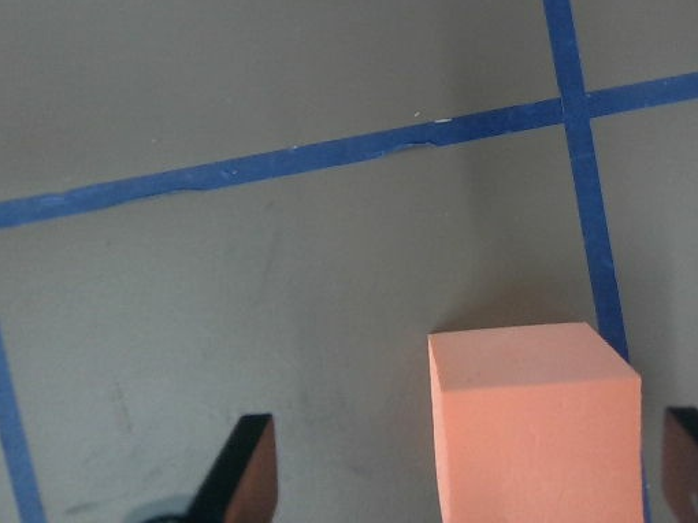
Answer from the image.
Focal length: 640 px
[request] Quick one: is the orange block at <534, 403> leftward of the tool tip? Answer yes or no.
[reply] no
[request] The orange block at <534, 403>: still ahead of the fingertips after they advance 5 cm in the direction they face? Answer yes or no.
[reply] no
